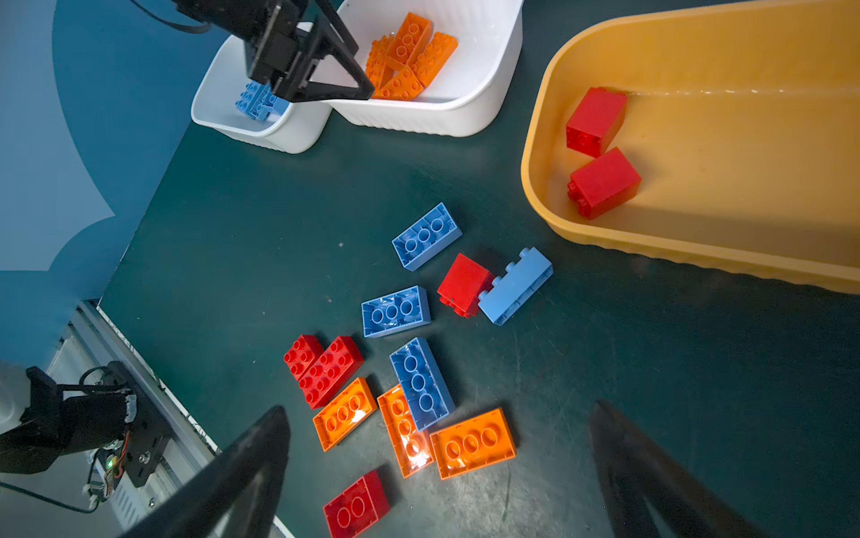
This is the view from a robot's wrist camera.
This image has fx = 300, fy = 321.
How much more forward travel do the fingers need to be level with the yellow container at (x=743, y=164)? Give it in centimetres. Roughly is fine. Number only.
18
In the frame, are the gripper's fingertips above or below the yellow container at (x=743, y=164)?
below
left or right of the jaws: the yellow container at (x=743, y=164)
right
